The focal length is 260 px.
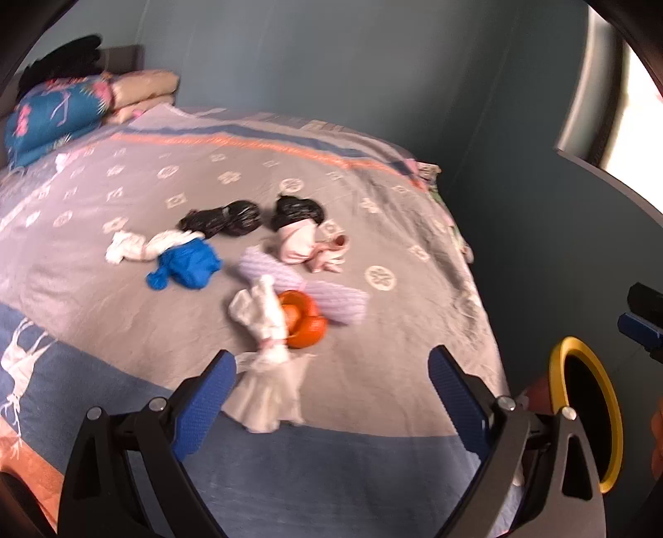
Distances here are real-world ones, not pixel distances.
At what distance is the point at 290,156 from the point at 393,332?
51.1 cm

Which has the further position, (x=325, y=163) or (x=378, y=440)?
(x=325, y=163)

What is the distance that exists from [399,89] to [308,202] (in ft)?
4.466

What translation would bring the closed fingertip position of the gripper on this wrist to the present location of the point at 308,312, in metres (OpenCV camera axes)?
(-0.021, -0.005, 0.113)

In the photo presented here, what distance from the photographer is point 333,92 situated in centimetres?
124.1

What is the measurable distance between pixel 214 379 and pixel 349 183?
527 millimetres

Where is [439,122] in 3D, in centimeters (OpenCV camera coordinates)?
(66.5, -97.5, 123.7)

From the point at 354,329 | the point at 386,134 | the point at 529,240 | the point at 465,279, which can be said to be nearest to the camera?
the point at 354,329

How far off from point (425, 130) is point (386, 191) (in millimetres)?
1150

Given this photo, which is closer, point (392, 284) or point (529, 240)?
point (392, 284)

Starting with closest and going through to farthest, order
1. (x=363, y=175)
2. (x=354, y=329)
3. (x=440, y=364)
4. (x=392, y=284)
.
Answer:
1. (x=440, y=364)
2. (x=354, y=329)
3. (x=392, y=284)
4. (x=363, y=175)

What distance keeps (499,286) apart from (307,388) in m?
0.893

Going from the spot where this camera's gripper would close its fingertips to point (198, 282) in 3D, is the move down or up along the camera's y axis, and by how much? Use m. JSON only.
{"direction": "up", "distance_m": 0.034}

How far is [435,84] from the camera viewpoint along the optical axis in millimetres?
1084

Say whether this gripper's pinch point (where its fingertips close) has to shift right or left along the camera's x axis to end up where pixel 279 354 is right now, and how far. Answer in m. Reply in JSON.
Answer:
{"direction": "left", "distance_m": 0.043}

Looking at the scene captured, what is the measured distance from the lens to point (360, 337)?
0.276 m

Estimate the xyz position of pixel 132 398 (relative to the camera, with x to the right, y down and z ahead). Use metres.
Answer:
(-0.172, 0.101, 0.152)

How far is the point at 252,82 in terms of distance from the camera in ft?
4.014

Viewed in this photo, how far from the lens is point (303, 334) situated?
0.756 feet

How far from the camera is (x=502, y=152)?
0.917 metres

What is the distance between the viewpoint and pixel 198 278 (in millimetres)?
254

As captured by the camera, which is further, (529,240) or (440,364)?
(529,240)

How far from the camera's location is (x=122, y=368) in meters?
0.168

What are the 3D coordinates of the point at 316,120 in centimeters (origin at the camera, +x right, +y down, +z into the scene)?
(-9.0, -99.0, 134.2)

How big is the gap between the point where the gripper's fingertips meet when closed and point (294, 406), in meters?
0.087

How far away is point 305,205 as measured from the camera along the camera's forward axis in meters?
0.367

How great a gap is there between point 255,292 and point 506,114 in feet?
4.841
